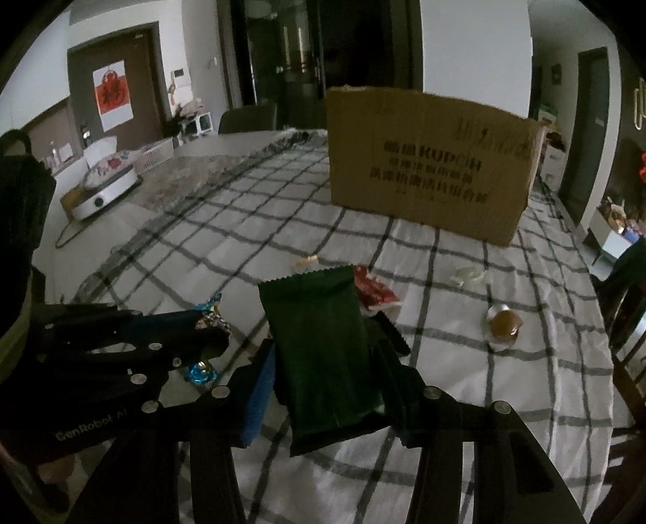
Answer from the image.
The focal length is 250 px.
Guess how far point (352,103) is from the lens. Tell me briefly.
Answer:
Along the camera's viewing axis, point (352,103) is 22 cm out.
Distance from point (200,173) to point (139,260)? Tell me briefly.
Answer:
The vector from point (139,260) to point (200,173) has a length of 33 cm.
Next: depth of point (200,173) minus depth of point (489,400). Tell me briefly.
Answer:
Point (200,173) is farther from the camera than point (489,400) by 40 cm.
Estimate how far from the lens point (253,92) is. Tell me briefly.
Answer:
The estimated depth of point (253,92) from the camera is 166 cm.
